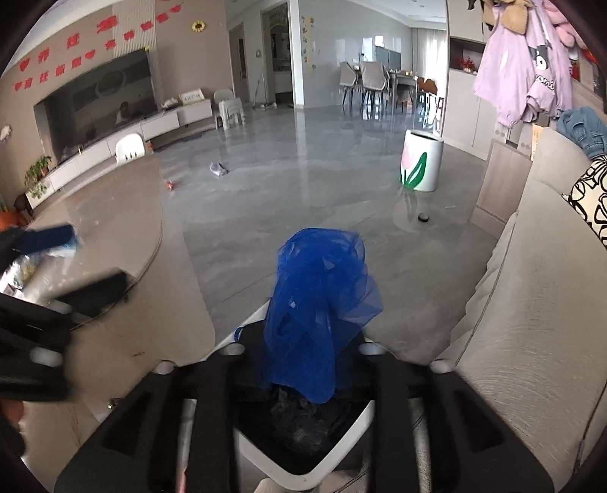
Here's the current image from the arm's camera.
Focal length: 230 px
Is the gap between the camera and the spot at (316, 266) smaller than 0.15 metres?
yes
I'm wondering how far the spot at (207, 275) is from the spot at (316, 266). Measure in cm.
About 73.6 centimetres.
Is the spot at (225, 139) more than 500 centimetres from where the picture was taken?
no
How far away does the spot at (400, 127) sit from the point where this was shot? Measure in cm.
Somewhere near 232.3 centimetres.
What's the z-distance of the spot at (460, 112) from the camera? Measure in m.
About 1.529 metres from the camera.
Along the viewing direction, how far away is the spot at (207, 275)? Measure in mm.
I'd estimate 731 millimetres.
